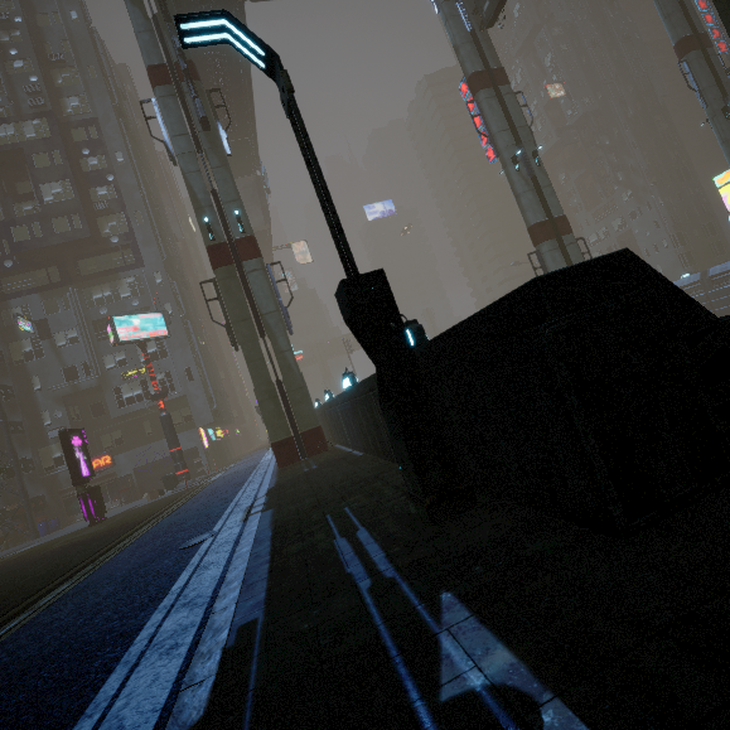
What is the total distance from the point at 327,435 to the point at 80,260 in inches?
1178

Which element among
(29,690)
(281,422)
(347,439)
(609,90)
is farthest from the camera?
(609,90)

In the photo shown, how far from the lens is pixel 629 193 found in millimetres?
59665

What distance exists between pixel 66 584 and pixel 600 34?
88.2m

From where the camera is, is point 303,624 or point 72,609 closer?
point 303,624

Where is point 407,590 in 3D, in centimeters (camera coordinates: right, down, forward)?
(34, 183, 329)

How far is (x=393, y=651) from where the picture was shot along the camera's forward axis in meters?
2.60

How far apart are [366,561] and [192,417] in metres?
37.0

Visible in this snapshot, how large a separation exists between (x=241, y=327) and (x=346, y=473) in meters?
9.85

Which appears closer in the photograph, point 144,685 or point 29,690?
point 144,685

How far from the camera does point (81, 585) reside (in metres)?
8.01

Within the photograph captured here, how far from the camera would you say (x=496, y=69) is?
72.2 feet

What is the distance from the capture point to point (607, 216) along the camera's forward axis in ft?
215

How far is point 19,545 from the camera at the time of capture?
2902 centimetres

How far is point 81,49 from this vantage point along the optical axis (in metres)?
37.4

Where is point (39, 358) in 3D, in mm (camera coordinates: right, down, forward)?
(-26688, -520, 32992)

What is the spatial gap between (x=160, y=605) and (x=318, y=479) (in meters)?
5.54

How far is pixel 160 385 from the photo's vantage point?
34.6 metres

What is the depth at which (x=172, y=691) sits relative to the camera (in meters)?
3.12

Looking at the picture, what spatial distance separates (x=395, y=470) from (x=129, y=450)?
35.7 metres

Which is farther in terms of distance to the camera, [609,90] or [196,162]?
[609,90]

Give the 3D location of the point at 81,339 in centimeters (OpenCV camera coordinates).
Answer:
(-2350, -209, 3329)

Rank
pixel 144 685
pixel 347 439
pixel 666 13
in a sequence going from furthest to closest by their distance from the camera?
pixel 666 13, pixel 347 439, pixel 144 685
